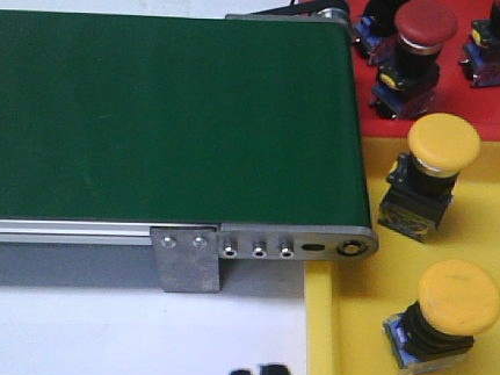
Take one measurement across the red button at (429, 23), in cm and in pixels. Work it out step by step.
Actual span ≈ 3.7 cm
Edges: (395, 15), (456, 30)
Span in the image = √((456 − 395)² + (30 − 15)²) = 63 px
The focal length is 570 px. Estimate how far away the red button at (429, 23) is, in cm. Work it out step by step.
Distance from the camera = focal length × actual span ÷ span in the image = 570 × 3.7 ÷ 63 = 33.5 cm
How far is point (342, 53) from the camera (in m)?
0.344
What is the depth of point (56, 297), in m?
0.334
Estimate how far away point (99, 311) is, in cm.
33.1
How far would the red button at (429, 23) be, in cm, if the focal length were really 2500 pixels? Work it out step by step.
Distance from the camera = focal length × actual span ÷ span in the image = 2500 × 3.7 ÷ 63 = 146.8 cm
